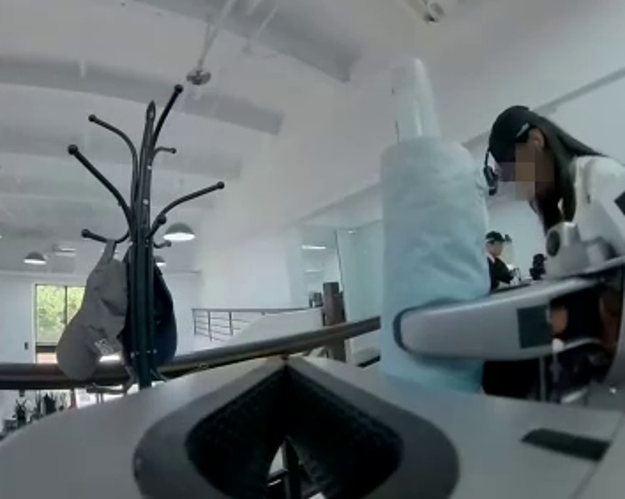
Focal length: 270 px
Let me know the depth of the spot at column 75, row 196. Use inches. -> Approx. 146.0 inches
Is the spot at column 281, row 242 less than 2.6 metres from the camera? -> No
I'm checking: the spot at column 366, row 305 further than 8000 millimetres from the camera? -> No
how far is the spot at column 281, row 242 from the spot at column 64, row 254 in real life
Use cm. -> Approx. 465.9 centimetres
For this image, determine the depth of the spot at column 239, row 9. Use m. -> Approx. 1.830 metres
